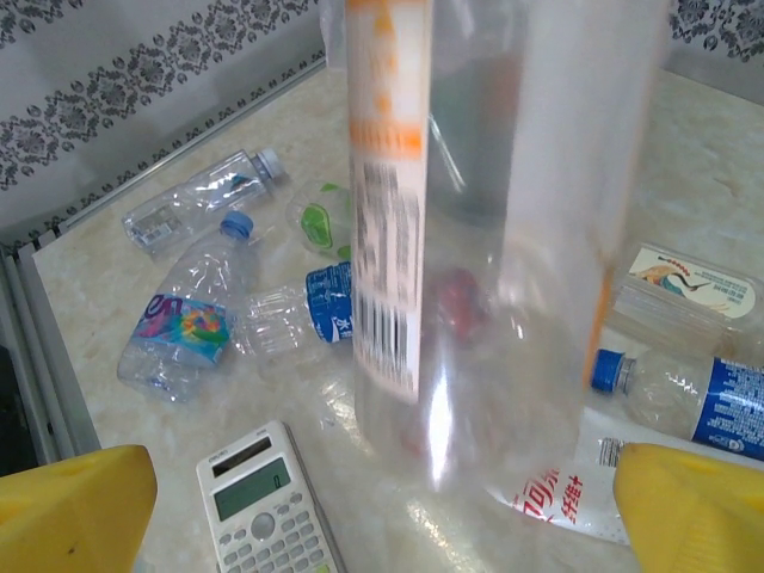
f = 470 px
**Question:** If the camera's axes are x right, y down, z forward, what are the coordinates of the blue label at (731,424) relative to the camera, in inches?
**Answer:** (8.3, 3.2, 11.1)

**Question:** With x right, y down, z forward as the camera axes, give the position of the bottle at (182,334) relative to the gripper's fingertips in inches.
**Answer:** (-6.8, 0.1, 12.2)

**Question:** the fingertips are the origin. camera axes are x right, y down, z forward. where is the calculator, in inches?
**Answer:** (-3.3, 5.3, 9.6)

